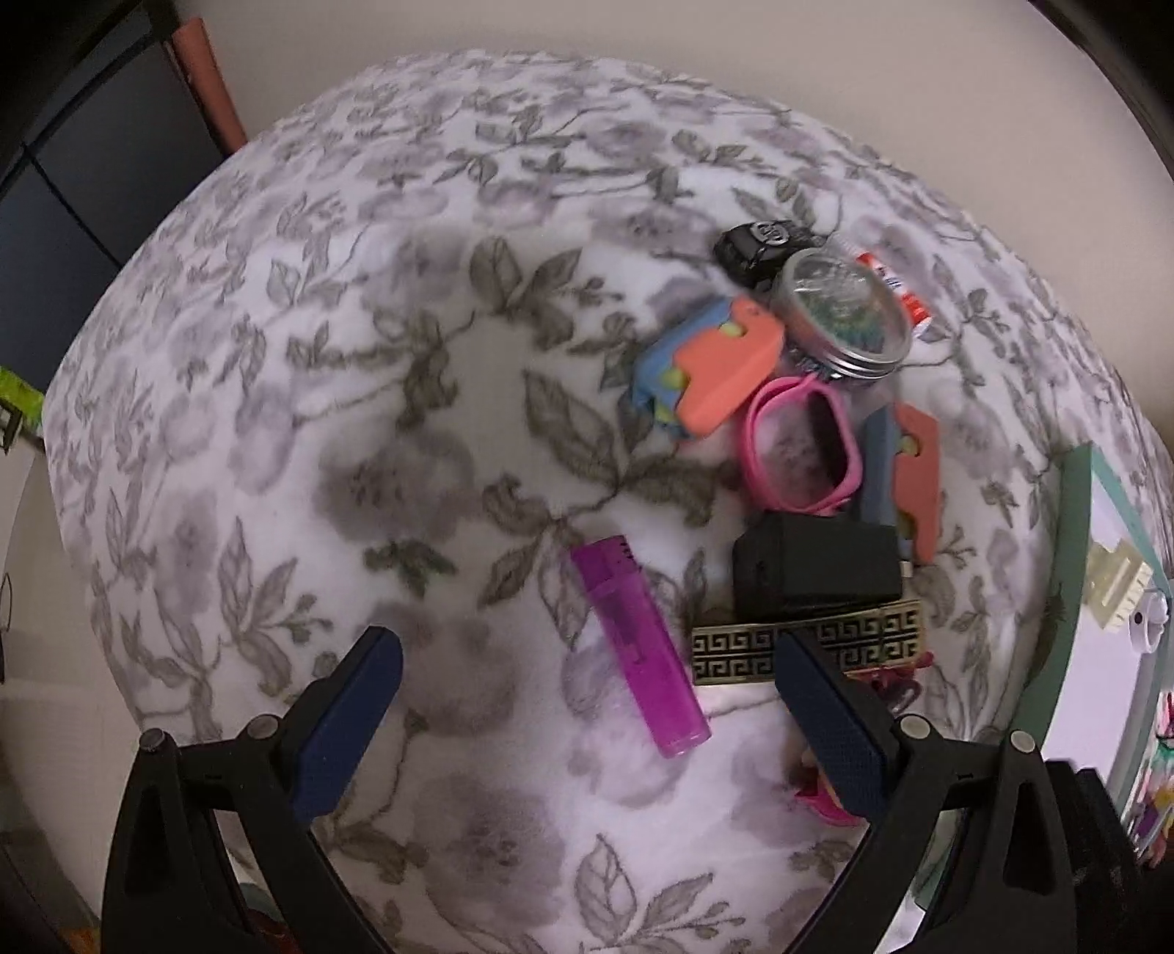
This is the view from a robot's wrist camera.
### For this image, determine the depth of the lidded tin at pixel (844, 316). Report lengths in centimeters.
16.4

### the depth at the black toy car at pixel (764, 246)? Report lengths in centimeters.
17.7

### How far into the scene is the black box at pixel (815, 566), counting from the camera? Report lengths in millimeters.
120

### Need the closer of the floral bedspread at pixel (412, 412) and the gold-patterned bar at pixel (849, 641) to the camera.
gold-patterned bar

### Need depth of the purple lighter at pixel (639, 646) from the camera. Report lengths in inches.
5.6

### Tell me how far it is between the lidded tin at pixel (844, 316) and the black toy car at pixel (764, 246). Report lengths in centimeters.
5.1

